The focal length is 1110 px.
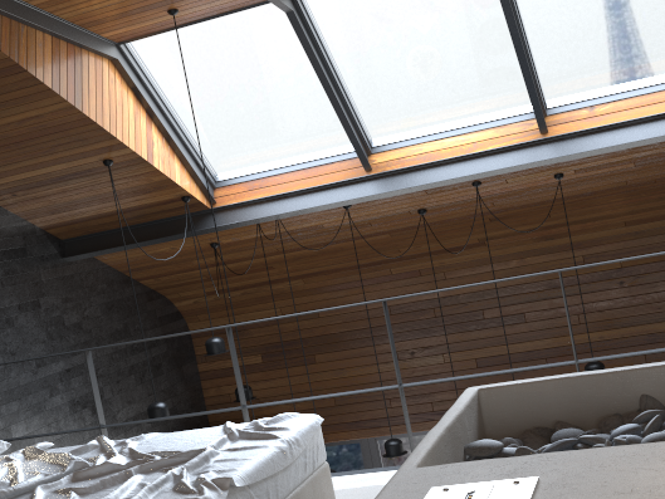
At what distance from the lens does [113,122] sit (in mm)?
7490

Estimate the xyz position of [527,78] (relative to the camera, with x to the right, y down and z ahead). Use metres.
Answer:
(1.31, -1.15, 7.70)

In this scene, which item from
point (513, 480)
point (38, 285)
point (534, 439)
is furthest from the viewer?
point (38, 285)

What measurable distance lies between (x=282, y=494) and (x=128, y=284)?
6548 millimetres

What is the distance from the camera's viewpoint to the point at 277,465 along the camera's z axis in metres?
3.93

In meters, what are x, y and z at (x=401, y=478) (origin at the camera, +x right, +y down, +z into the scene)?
(0.21, 0.69, 3.37)

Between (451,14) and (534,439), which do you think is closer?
(534,439)

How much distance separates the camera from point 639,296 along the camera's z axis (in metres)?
10.1

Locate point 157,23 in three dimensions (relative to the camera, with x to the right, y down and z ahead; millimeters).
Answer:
(-1165, -1507, 7400)

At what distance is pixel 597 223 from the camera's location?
9.86 metres

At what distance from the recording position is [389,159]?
334 inches

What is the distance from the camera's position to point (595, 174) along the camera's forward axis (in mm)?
8832

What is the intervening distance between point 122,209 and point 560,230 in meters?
3.85

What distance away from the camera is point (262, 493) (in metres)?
3.77

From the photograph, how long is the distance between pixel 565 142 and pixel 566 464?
17.0ft

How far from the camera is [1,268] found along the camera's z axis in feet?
27.2

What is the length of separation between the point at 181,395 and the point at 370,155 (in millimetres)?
3649

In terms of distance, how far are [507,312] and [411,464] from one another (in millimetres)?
7086

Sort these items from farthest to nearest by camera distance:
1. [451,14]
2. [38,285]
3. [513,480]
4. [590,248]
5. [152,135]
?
[590,248] > [38,285] > [152,135] > [451,14] > [513,480]

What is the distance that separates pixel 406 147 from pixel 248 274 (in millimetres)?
2649

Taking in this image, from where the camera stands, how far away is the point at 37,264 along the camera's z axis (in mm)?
8788

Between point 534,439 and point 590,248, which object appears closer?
point 534,439

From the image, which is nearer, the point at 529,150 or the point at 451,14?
the point at 451,14
